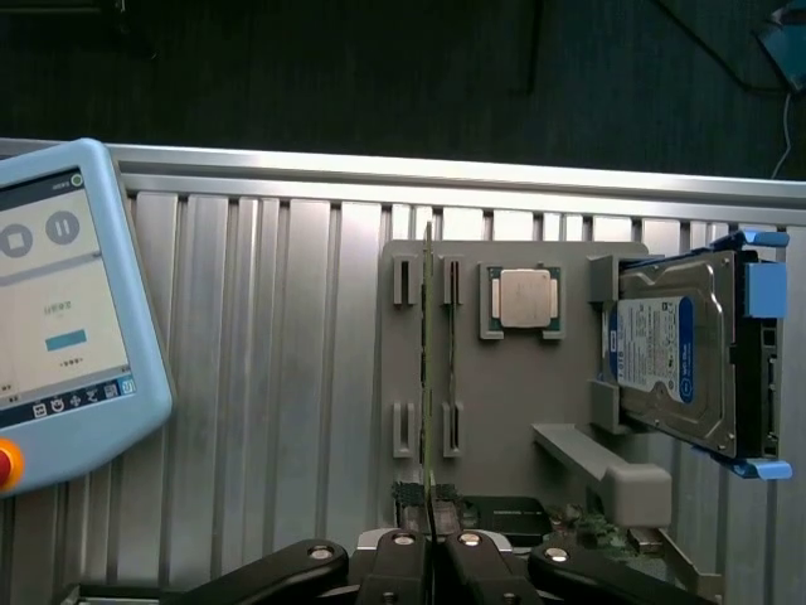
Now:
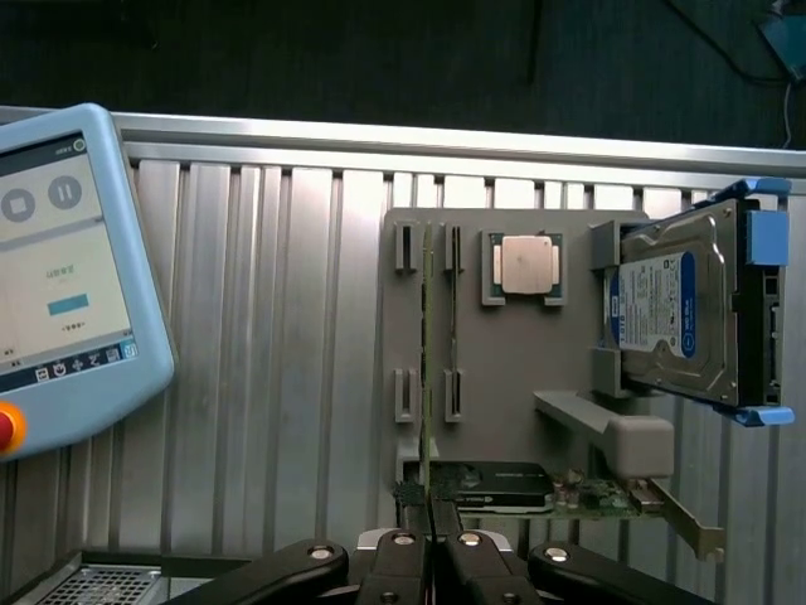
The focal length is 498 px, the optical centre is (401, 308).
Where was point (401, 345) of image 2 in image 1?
[399, 378]
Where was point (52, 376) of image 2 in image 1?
[50, 412]
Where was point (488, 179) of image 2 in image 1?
[486, 210]
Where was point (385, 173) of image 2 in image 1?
[384, 204]
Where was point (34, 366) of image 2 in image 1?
[32, 401]
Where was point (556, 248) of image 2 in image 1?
[554, 282]
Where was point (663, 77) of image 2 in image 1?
[662, 87]
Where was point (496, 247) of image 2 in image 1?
[495, 281]
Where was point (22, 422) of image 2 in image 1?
[19, 459]
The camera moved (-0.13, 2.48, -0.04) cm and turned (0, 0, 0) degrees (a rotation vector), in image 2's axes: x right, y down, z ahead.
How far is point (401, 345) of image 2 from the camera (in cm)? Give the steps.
Match in image 1: (399, 378)
Lens distortion: small
Without the rotation = (399, 378) rotated by (0, 0, 0) degrees = (399, 378)
Parallax in y = 378 - 345 = 33 px
Pixels from centre = 378 - 308 = 70 px
Depth = (focal length * move down - pixels from centre * move ahead) / parallax = (498 * 2.48 - 70 * (-0.04)) / 33 = (1235.04 - (-2.8)) / 33 = 1237.84 / 33 = 37.5 cm
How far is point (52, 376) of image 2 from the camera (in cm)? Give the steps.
Match in image 1: (50, 412)
Lens distortion: small
Without the rotation = (50, 412) rotated by (0, 0, 0) degrees = (50, 412)
Parallax in y = 412 - 376 = 36 px
Pixels from centre = 412 - 308 = 104 px
Depth = (focal length * move down - pixels from centre * move ahead) / parallax = (498 * 2.48 - 104 * (-0.04)) / 36 = (1235.04 - (-4.16)) / 36 = 1239.2 / 36 = 34.4 cm
